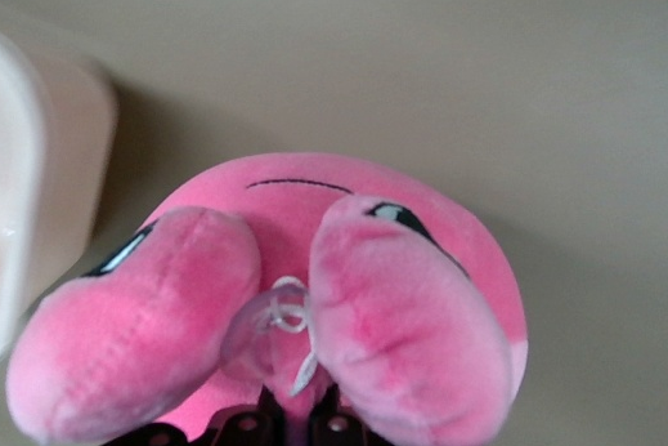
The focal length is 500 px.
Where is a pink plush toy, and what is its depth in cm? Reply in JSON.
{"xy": [296, 275], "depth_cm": 13.4}
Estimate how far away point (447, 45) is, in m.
0.383
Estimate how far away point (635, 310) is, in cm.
43.8
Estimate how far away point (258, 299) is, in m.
0.125
